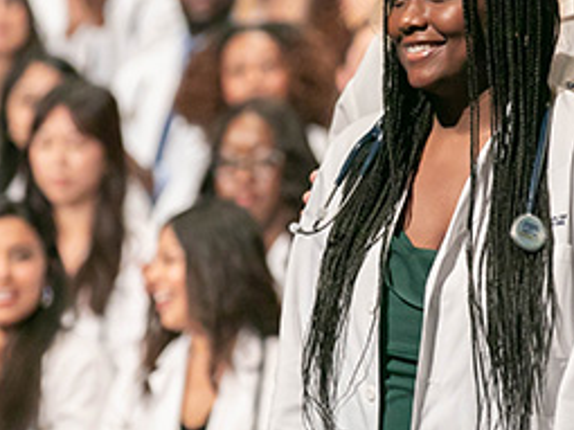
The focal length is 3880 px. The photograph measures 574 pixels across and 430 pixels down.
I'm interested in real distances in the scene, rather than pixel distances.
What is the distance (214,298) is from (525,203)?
685cm

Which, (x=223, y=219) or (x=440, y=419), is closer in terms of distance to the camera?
(x=440, y=419)

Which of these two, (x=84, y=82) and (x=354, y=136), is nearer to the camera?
(x=354, y=136)

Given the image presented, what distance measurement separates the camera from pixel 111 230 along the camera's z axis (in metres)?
13.1

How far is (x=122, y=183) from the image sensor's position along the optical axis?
13422 millimetres

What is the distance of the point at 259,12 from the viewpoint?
15.3 metres

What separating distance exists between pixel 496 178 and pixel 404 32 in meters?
0.25

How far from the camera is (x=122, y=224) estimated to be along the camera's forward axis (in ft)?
43.3

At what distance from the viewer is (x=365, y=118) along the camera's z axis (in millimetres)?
5339

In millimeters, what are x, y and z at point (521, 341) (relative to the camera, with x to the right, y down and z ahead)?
(275, 148, 4556)

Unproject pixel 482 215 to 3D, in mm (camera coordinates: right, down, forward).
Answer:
(237, 0, 4686)

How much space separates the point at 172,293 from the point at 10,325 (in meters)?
0.60

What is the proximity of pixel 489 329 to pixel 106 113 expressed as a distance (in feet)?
29.5

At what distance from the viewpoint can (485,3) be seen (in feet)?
15.6

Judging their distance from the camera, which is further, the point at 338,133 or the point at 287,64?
the point at 287,64

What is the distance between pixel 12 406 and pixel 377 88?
19.6 feet

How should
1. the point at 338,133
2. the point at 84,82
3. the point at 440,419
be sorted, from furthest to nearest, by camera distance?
1. the point at 84,82
2. the point at 338,133
3. the point at 440,419

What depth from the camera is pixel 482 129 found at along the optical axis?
4.81 m

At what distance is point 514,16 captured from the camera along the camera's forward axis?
478 centimetres

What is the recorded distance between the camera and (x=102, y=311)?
41.5 feet

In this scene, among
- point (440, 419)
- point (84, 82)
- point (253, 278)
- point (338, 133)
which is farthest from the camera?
point (84, 82)

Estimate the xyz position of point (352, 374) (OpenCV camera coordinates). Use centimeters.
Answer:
(8, 19, 472)

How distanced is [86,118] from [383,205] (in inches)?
336
